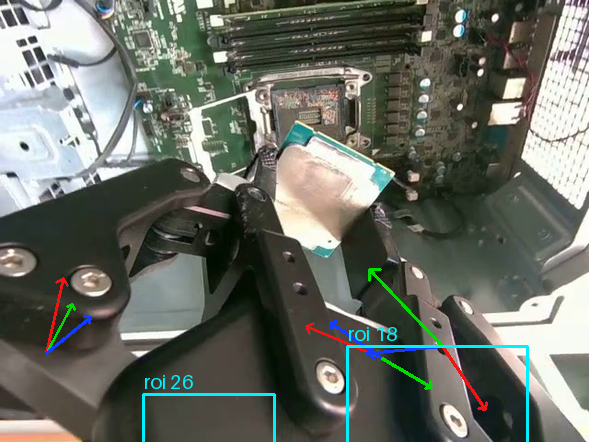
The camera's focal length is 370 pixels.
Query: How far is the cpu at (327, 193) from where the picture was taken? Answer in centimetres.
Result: 13.9
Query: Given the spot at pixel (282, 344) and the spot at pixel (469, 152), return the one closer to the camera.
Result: spot at pixel (282, 344)
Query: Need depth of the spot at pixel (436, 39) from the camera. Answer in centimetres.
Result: 27.0
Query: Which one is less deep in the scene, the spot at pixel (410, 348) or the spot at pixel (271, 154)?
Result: spot at pixel (410, 348)
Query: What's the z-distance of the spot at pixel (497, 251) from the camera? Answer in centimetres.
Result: 27.4
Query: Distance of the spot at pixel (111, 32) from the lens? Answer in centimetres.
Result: 26.5
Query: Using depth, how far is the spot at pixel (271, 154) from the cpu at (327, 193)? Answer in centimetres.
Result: 2.6
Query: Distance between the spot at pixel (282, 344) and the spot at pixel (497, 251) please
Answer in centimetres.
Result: 26.1
